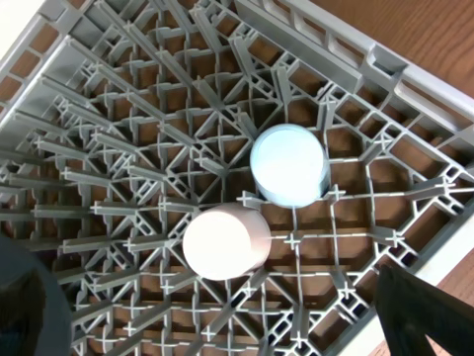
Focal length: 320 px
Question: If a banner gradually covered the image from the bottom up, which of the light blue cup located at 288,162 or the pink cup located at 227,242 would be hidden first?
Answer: the pink cup

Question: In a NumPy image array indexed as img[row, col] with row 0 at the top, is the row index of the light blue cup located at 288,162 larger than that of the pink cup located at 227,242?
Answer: no

